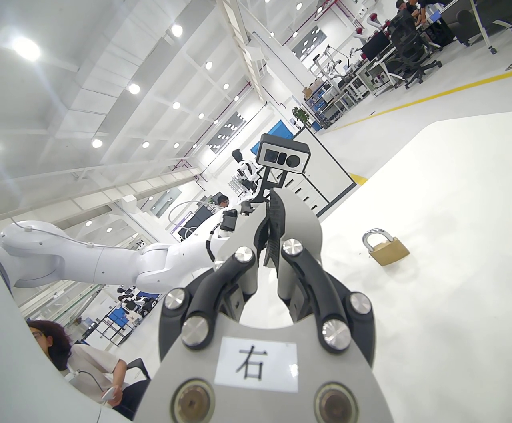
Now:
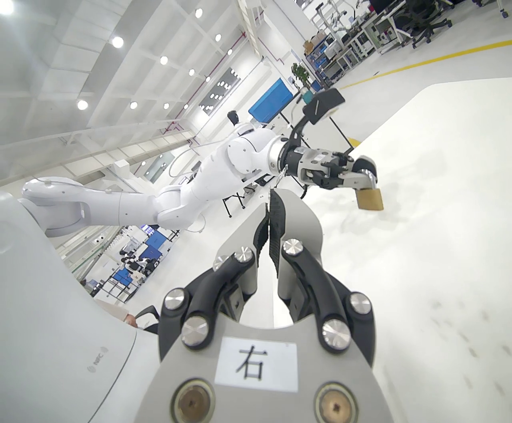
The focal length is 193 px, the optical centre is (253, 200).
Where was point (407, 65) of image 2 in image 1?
[402, 105]
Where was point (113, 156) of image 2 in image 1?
[121, 191]
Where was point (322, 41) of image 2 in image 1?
[320, 87]
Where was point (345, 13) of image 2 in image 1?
[339, 62]
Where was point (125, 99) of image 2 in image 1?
[138, 139]
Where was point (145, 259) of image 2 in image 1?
[143, 298]
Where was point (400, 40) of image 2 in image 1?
[393, 82]
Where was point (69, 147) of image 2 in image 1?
[80, 182]
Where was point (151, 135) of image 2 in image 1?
[160, 172]
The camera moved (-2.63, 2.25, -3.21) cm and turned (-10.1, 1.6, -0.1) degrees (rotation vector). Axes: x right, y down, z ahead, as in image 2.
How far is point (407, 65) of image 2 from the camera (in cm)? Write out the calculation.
Match in image 1: (402, 105)
Lens distortion: too large to triangulate
Depth by eye ≈ 260.6 cm
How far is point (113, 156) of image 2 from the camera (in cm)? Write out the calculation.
Match in image 1: (121, 191)
Lens distortion: too large to triangulate
Depth by eye ≈ 450.0 cm
